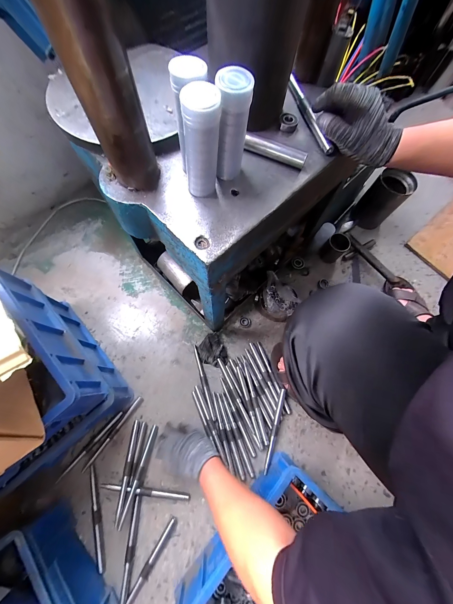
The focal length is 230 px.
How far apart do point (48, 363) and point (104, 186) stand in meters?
0.326

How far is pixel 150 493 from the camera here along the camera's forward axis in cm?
57.4

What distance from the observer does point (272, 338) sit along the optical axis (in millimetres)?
733

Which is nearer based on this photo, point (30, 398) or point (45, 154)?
point (30, 398)

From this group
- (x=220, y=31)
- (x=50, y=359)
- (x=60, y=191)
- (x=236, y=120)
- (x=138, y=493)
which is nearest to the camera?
(x=236, y=120)

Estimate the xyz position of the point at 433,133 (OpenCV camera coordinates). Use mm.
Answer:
(307, -250, 344)

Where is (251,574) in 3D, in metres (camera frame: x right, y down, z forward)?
(0.032, 0.341, 0.289)

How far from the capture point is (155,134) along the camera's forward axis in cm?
36.3

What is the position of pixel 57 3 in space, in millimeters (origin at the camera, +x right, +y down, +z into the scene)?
(-131, -232, 179)

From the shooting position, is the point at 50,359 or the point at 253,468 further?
the point at 253,468

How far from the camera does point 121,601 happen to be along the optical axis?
0.516 m

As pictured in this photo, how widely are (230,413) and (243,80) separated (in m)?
0.677

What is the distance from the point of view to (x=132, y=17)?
478 millimetres

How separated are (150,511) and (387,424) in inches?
24.57

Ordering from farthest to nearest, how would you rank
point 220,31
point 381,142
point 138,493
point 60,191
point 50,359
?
1. point 60,191
2. point 138,493
3. point 50,359
4. point 381,142
5. point 220,31

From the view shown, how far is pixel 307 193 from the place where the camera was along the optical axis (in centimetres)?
41.3

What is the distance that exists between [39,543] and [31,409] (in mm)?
343

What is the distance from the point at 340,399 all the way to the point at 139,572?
665 millimetres

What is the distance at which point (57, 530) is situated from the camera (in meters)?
0.514

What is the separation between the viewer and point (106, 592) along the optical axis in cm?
51.6

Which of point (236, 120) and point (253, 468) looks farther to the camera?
point (253, 468)

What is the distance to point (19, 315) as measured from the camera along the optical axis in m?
0.445

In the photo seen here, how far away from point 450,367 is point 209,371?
55.6cm
